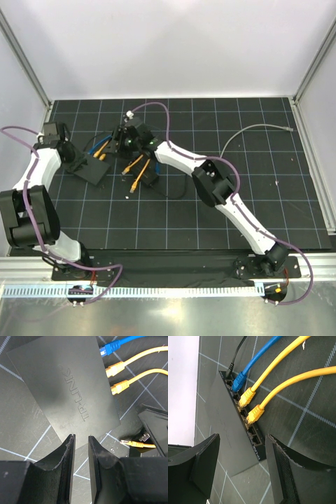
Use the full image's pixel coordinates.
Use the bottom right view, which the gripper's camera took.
### Is pixel <302, 383> more remote from the camera than pixel <224, 355>? (yes/no)
No.

### Is pixel <264, 365> more remote from the camera than pixel <230, 362>? (yes/no)
No.

### Is pixel <235, 343> more remote from the camera than pixel <274, 404>? (yes/no)
Yes.

### What's the straight distance from pixel <235, 343> over to pixel <302, 383>, in cm?
Around 14.1 centimeters.

